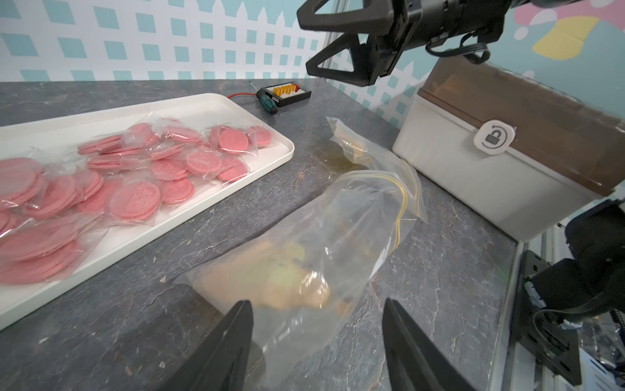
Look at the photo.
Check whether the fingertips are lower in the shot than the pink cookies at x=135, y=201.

Yep.

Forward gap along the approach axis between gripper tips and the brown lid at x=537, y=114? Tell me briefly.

The brown lid at x=537, y=114: 287mm.

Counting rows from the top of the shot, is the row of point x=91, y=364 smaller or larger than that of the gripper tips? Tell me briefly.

The row number is larger for point x=91, y=364.

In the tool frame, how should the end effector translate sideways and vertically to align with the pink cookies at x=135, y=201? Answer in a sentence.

It's 187mm left and 24mm down in the gripper's frame.

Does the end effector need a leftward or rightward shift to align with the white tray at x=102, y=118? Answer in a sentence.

The answer is left.

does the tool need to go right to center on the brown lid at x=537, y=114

yep

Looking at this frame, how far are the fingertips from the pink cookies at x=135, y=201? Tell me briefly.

Estimated at 231mm.

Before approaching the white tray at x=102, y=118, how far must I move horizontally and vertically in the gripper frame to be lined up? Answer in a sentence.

The in-plane displacement from the gripper axis to the white tray at x=102, y=118 amounts to 309mm left and 31mm up.

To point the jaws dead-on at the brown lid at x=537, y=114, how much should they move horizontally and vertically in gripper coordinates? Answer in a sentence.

The alignment correction needed for the brown lid at x=537, y=114 in gripper coordinates is 343mm right and 33mm up.

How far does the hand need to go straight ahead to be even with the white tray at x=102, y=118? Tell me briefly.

263mm from the fingertips.

